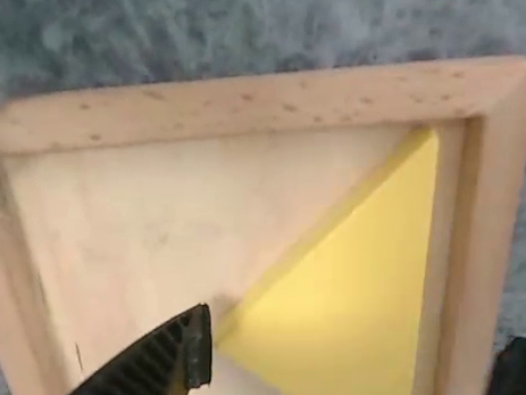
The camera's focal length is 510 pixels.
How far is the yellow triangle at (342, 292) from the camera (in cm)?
13.6
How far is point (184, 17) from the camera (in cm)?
11.5
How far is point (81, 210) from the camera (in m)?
0.132
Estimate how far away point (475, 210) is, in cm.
13.0
